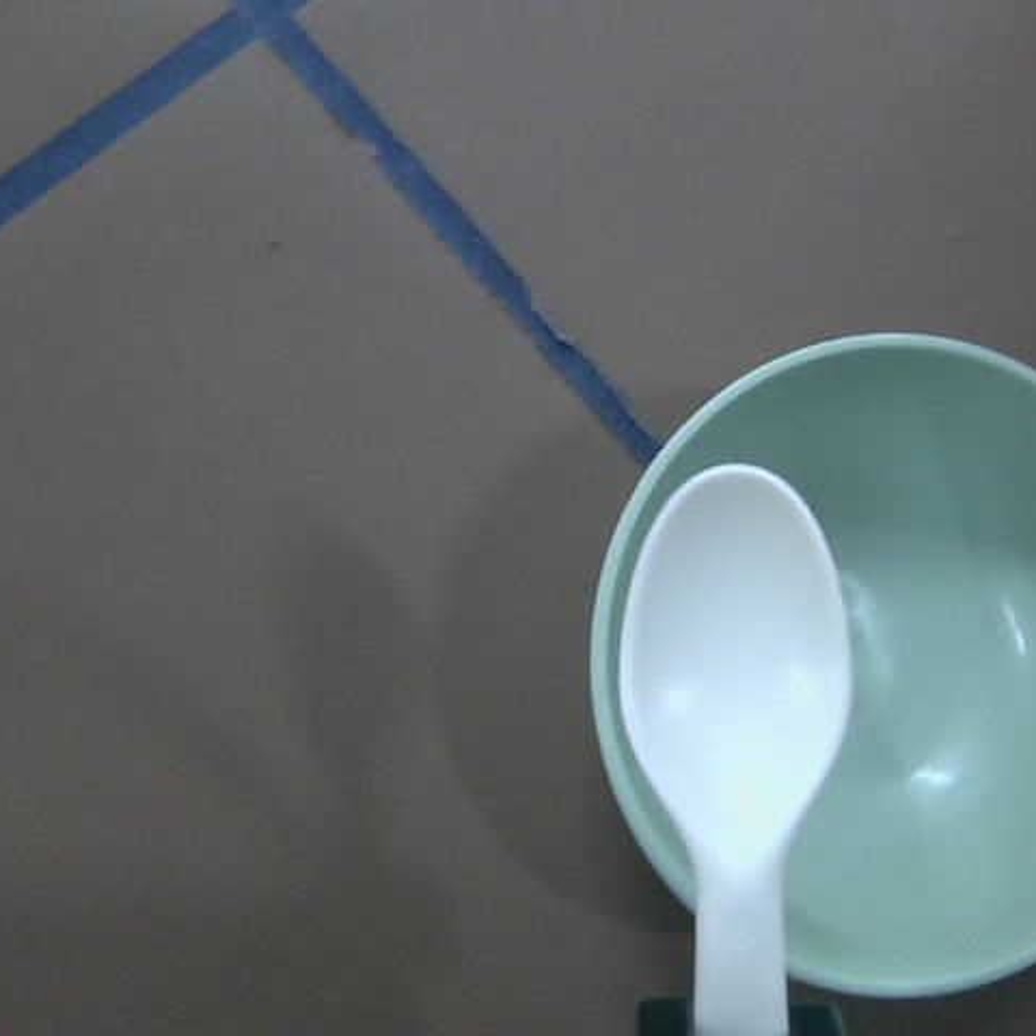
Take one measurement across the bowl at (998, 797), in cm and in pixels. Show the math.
Physical size ≈ 13.9 cm
Opposite edges: (896, 335), (896, 993)
Apparent size = 993 - 335 = 658 px
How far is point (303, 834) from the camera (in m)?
0.24
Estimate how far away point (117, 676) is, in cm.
23.9
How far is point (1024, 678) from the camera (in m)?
0.25
